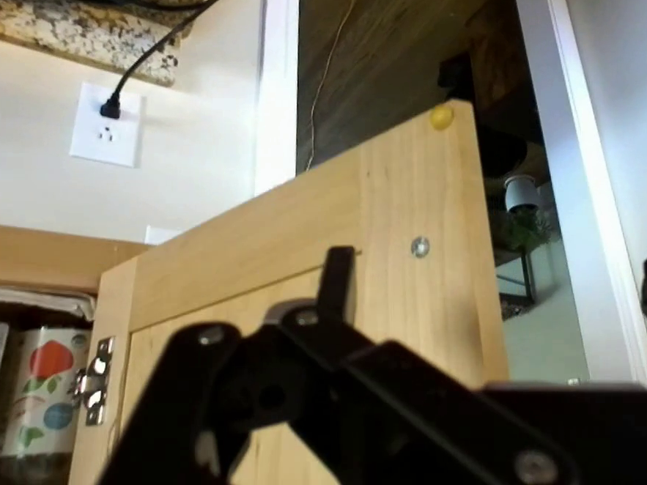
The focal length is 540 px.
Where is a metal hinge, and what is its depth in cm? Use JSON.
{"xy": [92, 379], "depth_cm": 37.4}
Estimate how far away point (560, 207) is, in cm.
159.4
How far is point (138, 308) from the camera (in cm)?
36.0
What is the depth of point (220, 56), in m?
0.94
